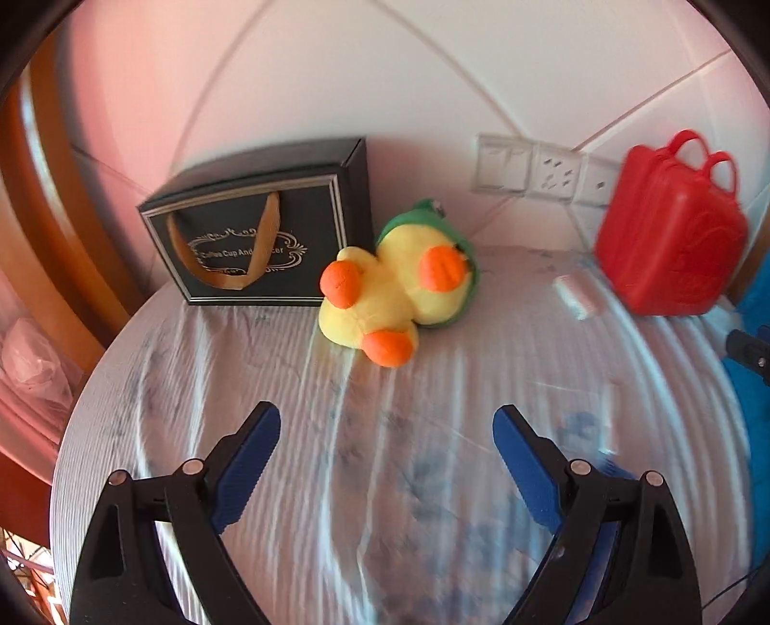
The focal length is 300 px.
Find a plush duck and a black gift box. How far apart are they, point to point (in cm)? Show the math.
Plush duck: pixel (421, 279), depth ~ 26.0 cm
Black gift box: pixel (215, 203), depth ~ 23.6 cm
Gap in the image plane ~ 21.0 cm
Depth gap = 26.0 - 23.6 = 2.4 cm
Total distance = sqrt(gap in the image plane**2 + depth gap**2) = sqrt(21.0**2 + 2.4**2) = 21.1 cm
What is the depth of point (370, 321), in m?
0.27
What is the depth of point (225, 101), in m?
0.25
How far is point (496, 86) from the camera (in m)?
0.24
